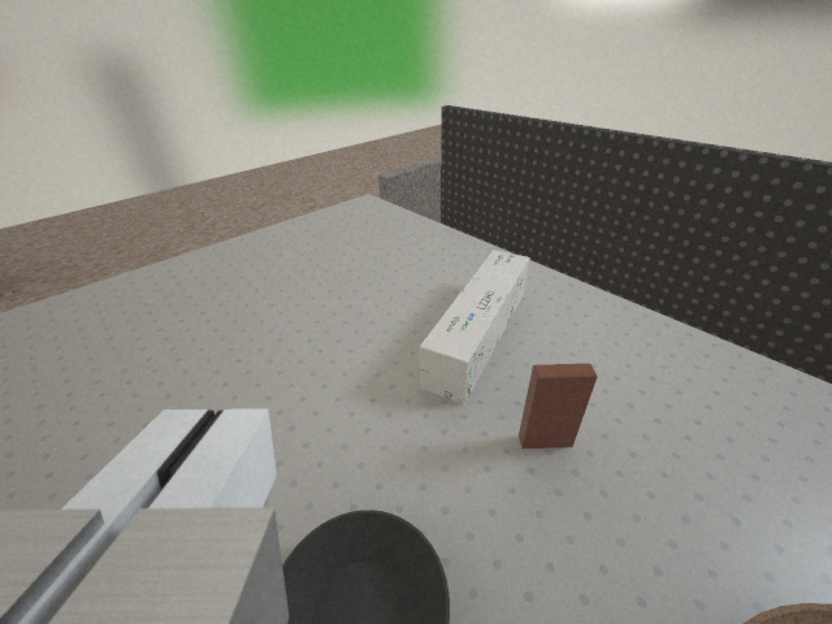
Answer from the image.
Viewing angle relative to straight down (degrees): 53
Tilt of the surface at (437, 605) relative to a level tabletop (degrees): 56
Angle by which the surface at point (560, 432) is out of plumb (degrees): 0
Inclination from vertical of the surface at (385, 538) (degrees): 38
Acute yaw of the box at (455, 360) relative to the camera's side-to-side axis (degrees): 62
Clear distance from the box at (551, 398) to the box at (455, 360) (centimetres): 5.1
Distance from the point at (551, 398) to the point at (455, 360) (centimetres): 7.9
